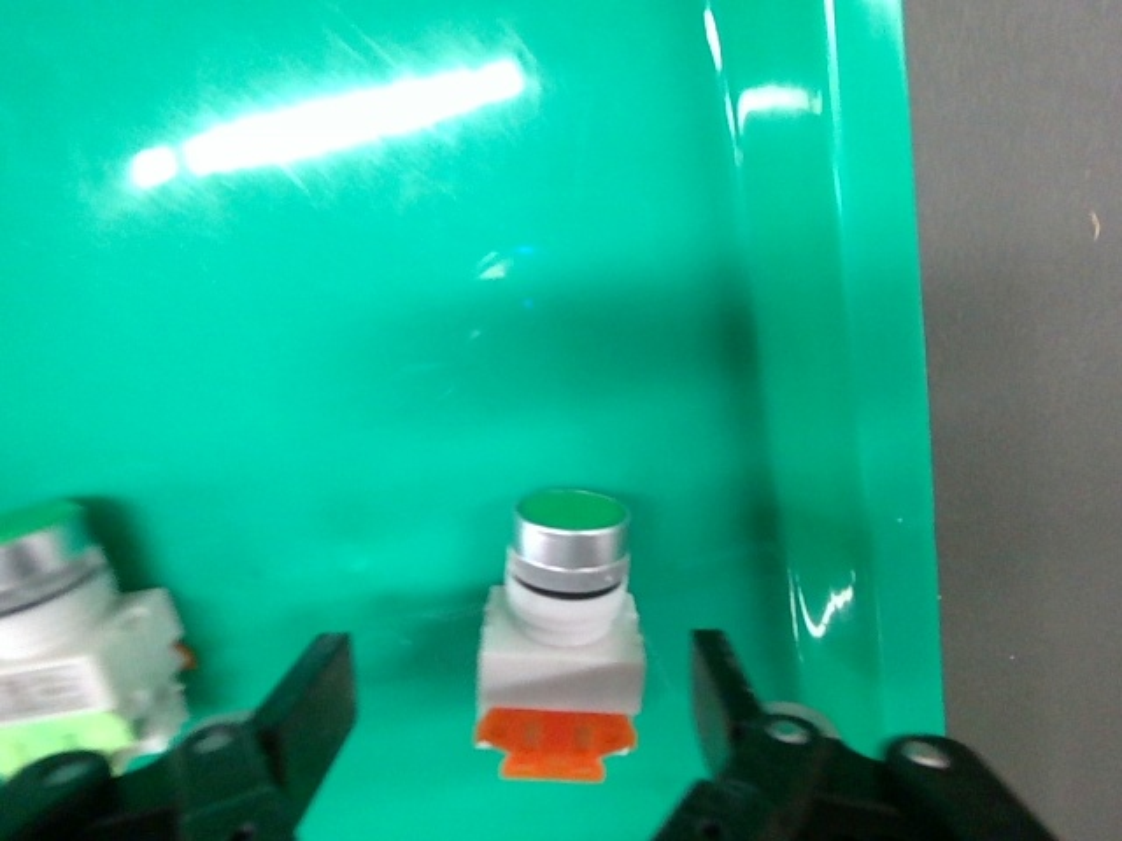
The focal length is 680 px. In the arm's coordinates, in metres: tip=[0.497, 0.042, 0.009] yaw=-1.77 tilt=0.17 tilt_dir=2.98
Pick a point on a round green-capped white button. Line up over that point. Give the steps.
Round green-capped white button: at (561, 614)
Spot straight below the gripper: (523, 684)
Gap right in the picture ≈ 0.009 m
Gap up in the picture ≈ 0.024 m
Picture right, in the arm's axes = (cos(yaw), sin(yaw)) = (cos(-1.77), sin(-1.77)) = (-0.198, -0.980)
Picture up, in the arm's axes = (-sin(yaw), cos(yaw)) = (0.980, -0.198)
Move = gap right × picture right + gap up × picture up = 0.009 × (-0.198, -0.980) + 0.024 × (0.980, -0.198) = (0.022, -0.014) m
New position = tip + move = (0.497, 0.042) + (0.022, -0.014) = (0.519, 0.028) m
Distance to move = √(0.022² + (-0.014)²) = 0.026 m
Already lined up (within 0.02 m)? 0.026 ≥ 0.02, so no
